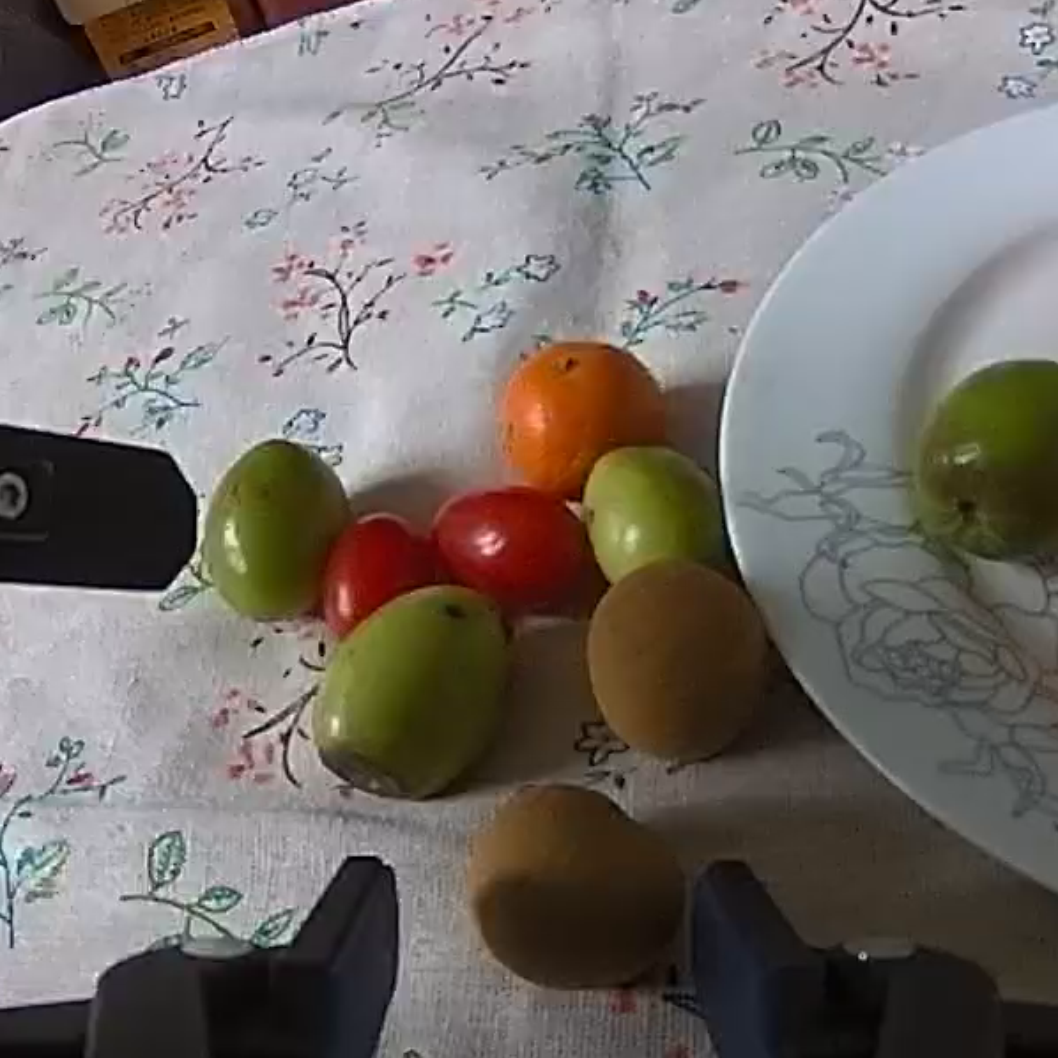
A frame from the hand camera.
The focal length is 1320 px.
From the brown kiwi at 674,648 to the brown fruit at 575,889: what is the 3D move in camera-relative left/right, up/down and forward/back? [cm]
left: 1.6, down: 2.4, back: 4.7
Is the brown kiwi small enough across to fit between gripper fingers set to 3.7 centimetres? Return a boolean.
true
